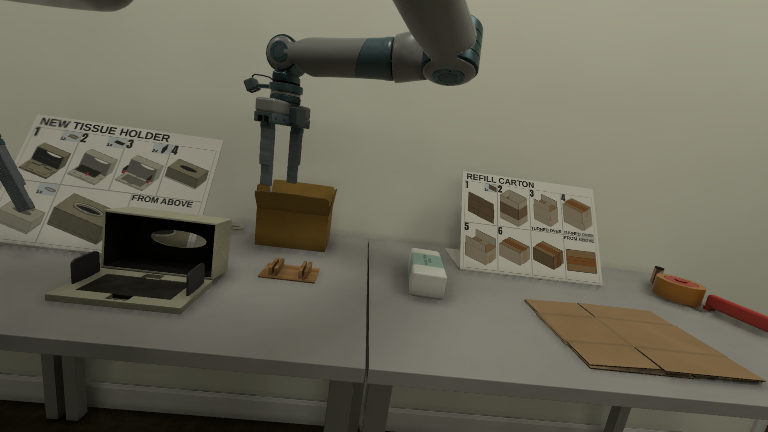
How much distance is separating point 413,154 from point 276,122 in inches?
19.92

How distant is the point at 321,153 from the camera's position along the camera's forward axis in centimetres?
105.0

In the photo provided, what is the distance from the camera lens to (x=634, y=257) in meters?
1.175

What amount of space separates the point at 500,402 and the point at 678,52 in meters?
1.346

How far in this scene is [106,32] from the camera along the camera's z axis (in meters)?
0.951

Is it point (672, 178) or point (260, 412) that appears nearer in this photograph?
point (672, 178)

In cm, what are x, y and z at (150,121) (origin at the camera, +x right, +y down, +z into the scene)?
(-71.3, -28.9, 100.8)

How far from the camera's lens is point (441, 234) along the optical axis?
112.6 centimetres

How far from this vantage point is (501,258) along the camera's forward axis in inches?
36.83

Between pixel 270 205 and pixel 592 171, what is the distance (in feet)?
3.371

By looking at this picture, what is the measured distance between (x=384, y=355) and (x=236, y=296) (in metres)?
0.300

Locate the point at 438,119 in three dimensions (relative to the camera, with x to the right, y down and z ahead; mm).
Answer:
(172, -305, 1043)

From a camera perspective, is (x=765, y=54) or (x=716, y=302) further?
(x=765, y=54)

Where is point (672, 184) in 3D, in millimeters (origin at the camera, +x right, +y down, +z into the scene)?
(982, -107, 1122)

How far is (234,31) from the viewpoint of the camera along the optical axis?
3.164 feet

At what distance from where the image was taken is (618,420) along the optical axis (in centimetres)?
121.9

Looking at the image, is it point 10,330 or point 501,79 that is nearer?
point 10,330

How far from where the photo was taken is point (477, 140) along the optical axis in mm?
1062

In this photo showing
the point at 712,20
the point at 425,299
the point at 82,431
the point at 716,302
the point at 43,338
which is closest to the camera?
the point at 43,338

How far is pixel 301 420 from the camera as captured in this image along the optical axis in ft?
4.093

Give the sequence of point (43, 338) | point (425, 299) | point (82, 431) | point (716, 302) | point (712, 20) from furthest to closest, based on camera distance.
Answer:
point (82, 431), point (712, 20), point (716, 302), point (425, 299), point (43, 338)

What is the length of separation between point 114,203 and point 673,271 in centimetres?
172.1

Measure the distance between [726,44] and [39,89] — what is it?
209.6 cm
